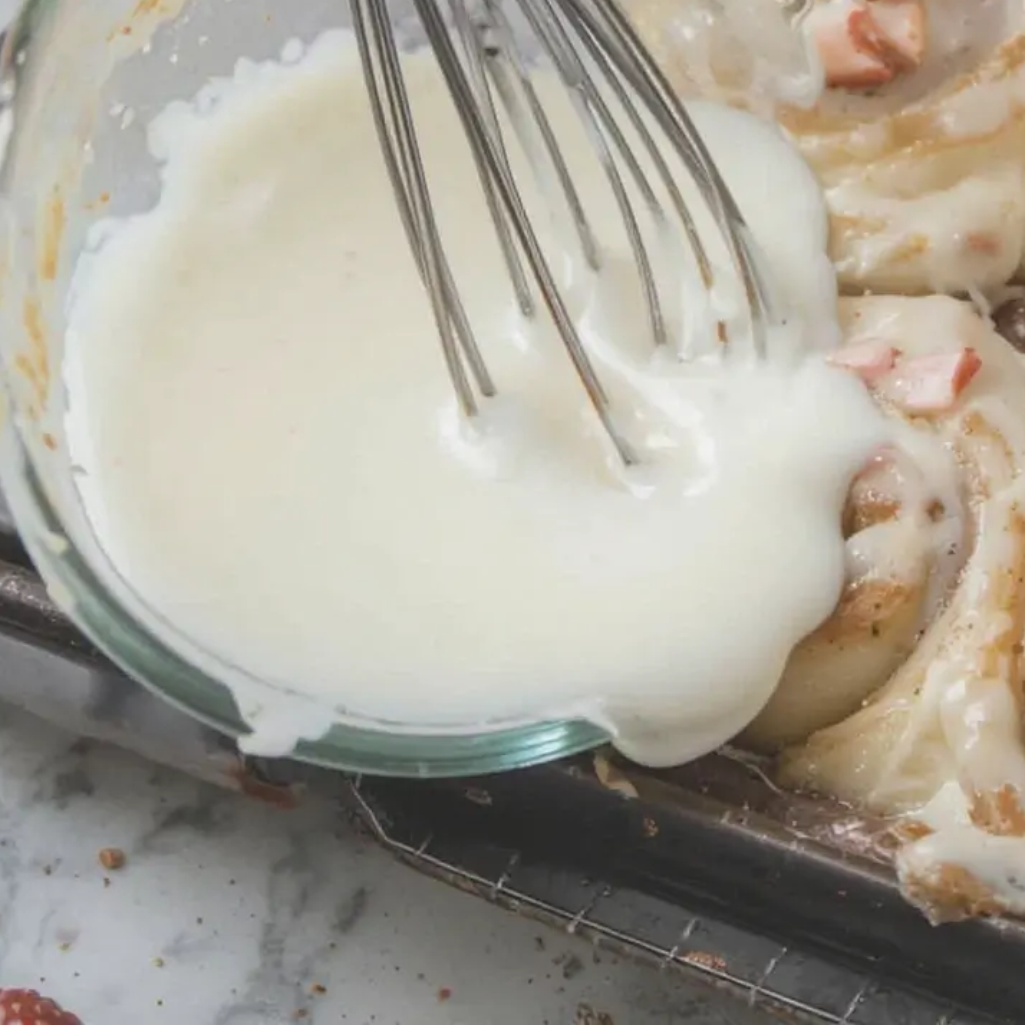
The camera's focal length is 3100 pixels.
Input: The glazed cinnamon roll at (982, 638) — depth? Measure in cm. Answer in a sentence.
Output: Relative to the camera, the glazed cinnamon roll at (982, 638) sits at a depth of 51.2 cm.
